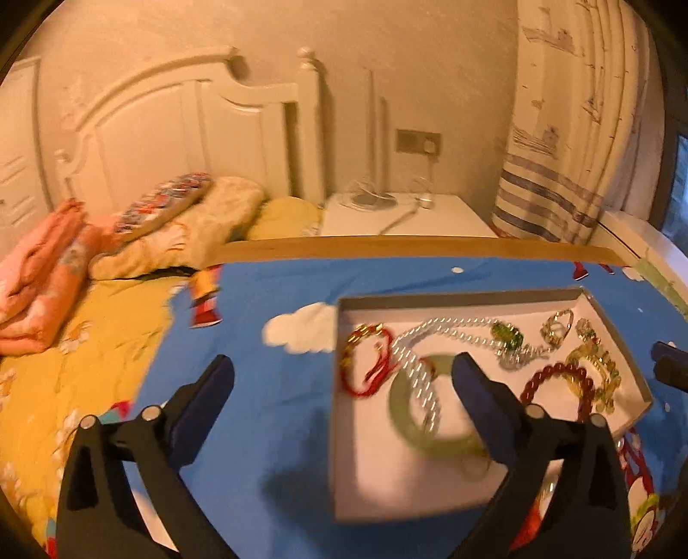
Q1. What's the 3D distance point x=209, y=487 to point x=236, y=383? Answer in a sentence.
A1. The Euclidean distance from point x=209, y=487 to point x=236, y=383 measures 88 millimetres.

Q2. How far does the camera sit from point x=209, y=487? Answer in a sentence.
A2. The photo places point x=209, y=487 at a depth of 118 millimetres.

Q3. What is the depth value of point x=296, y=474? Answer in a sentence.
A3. The depth of point x=296, y=474 is 134 millimetres.

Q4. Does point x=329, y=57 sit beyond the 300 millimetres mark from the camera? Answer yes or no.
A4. yes

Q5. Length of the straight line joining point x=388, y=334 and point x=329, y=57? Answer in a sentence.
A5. A straight line from point x=388, y=334 to point x=329, y=57 would be 938 millimetres long.

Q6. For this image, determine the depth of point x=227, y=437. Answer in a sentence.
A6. Point x=227, y=437 appears at a camera distance of 151 millimetres.

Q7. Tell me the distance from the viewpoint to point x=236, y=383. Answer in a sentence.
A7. The depth at point x=236, y=383 is 188 millimetres.

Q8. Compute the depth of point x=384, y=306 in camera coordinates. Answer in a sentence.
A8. From the lens, point x=384, y=306 is about 229 millimetres away.

